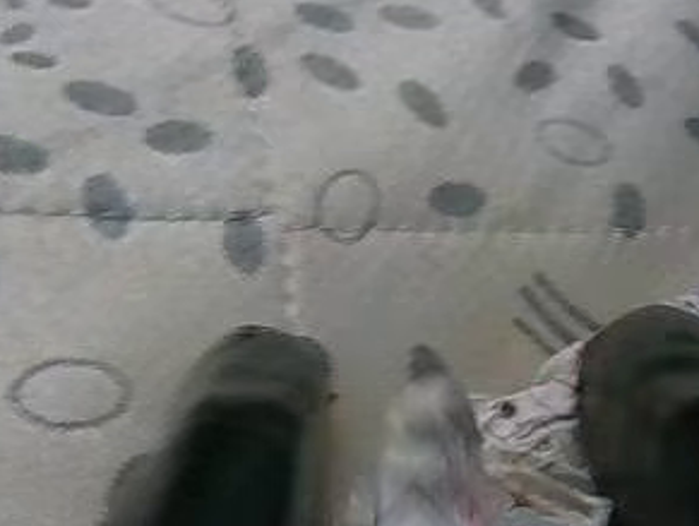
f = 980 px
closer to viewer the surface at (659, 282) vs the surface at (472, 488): The surface at (472, 488).
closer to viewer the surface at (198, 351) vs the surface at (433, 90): The surface at (198, 351).
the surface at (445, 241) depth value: 11.3 cm.
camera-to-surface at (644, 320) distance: 11.5 cm.
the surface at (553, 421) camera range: 10.8 cm.
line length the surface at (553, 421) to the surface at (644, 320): 1.8 cm.
